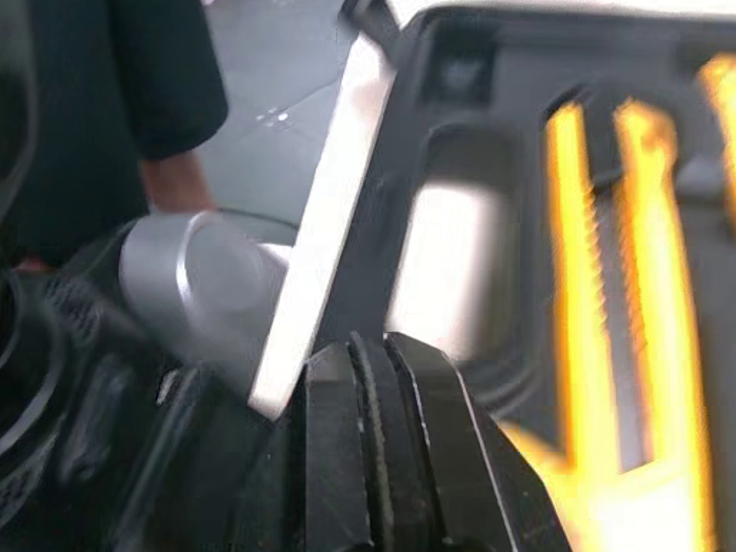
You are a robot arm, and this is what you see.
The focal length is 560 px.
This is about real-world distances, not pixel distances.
Can you measure the point at 468,439 to the point at 596,341?
about 75 mm

farther from camera: the point at 468,439 or the point at 612,199?
the point at 612,199

What distance is there between the point at 516,216 and the point at 418,312?
about 38 mm

between the point at 449,414 and the point at 596,341 which is further from camera
the point at 596,341

